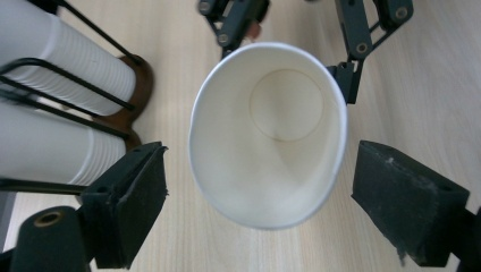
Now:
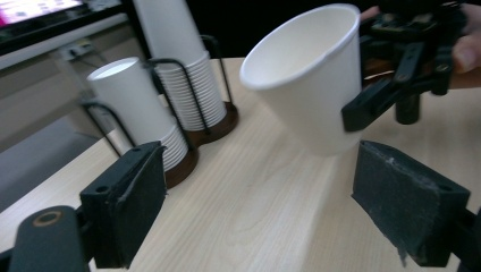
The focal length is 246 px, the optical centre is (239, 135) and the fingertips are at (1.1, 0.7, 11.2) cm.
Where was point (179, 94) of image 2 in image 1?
[67, 91]
